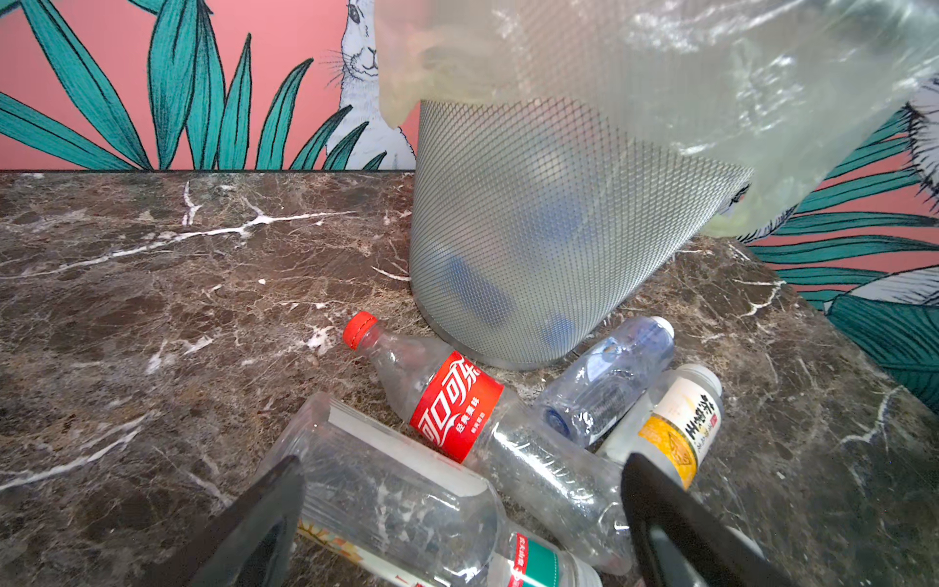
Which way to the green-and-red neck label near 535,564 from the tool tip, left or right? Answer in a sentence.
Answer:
From the hand's current position, the green-and-red neck label near 535,564 is to the right.
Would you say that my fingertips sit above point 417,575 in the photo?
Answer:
Yes.
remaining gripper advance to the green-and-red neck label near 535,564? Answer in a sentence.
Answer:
The along-axis distance from the fingertips to the green-and-red neck label near 535,564 works out to 3.8 cm.
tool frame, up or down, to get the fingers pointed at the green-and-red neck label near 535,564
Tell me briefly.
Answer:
It's down.
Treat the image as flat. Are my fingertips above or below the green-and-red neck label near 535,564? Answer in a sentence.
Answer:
The fingertips appear above the green-and-red neck label near 535,564 in the image.
